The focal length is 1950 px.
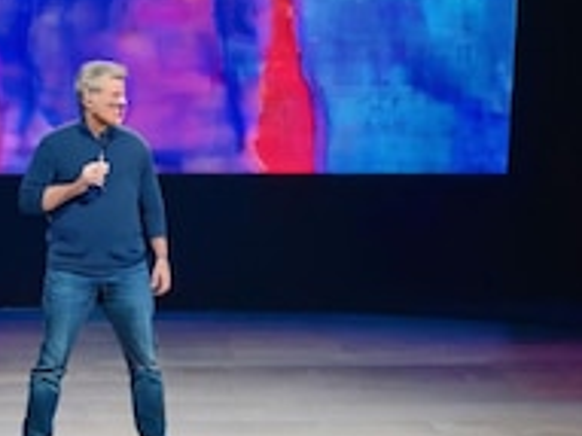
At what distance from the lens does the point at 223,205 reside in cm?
1133

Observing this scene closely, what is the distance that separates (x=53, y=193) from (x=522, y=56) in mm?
5333

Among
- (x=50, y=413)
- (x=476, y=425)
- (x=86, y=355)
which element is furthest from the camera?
(x=86, y=355)

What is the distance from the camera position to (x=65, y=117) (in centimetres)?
1045

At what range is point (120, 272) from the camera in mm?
6563

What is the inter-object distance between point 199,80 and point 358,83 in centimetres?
86

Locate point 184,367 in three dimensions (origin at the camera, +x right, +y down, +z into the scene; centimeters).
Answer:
(-50, 70, 912)

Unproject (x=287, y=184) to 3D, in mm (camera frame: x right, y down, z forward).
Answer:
(-19, -194, 11321)

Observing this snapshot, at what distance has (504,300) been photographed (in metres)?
11.4

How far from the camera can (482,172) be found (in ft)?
35.4

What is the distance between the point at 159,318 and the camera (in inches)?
420

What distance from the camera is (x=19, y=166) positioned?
34.5 feet

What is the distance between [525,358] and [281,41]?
7.44ft

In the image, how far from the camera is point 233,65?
10546 millimetres

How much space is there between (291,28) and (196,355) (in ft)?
6.77

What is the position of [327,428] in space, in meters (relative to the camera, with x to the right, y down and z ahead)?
(0.14, 0.83, 7.77)

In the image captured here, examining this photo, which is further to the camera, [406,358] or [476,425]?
[406,358]

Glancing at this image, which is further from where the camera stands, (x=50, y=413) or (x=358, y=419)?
(x=358, y=419)

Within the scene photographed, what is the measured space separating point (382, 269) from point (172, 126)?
1.71 metres

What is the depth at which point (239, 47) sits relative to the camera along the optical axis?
34.6ft

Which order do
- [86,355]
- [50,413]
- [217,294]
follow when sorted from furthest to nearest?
1. [217,294]
2. [86,355]
3. [50,413]

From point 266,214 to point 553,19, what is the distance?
1.97 meters

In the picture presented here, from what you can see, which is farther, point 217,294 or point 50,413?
point 217,294
